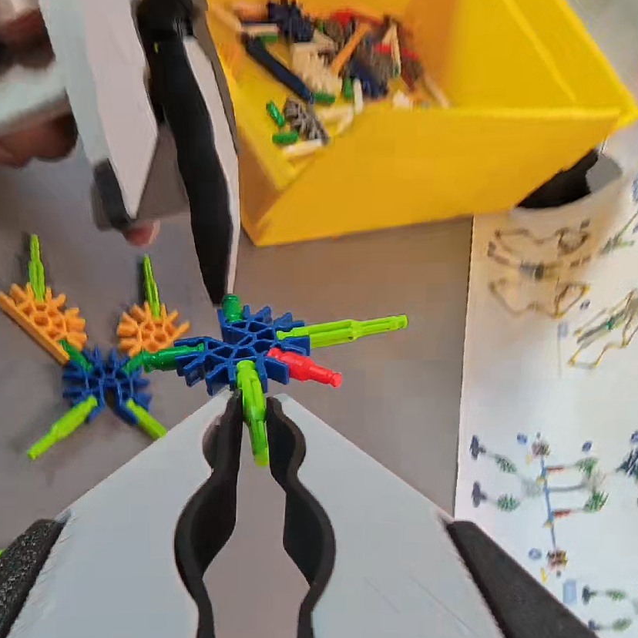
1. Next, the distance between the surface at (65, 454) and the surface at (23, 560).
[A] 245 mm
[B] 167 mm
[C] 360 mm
[B] 167 mm
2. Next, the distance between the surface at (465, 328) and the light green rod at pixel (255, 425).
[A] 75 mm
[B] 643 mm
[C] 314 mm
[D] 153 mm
[C] 314 mm
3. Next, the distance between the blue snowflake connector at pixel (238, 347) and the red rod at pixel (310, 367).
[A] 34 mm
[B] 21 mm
[B] 21 mm
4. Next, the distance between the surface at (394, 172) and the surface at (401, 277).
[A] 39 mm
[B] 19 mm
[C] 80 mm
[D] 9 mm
[C] 80 mm
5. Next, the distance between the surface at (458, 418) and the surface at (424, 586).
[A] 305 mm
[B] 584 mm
[A] 305 mm
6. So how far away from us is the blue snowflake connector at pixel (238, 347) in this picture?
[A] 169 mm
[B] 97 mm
[A] 169 mm
